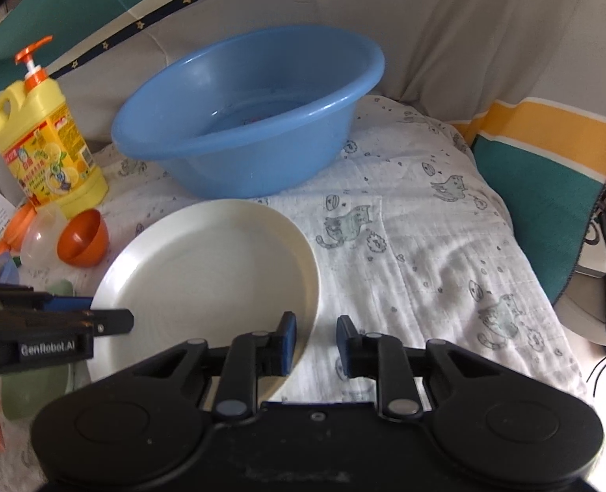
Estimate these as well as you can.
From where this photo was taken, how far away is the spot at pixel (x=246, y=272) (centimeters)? Approximately 18.9 centimeters.
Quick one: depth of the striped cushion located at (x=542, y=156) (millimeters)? Approximately 207 millimeters.
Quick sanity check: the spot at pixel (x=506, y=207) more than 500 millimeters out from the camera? No.
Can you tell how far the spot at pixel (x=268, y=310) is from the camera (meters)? Approximately 0.169 meters.
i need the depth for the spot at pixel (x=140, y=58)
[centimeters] Approximately 33.3 centimeters.
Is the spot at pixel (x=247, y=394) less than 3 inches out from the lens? Yes.
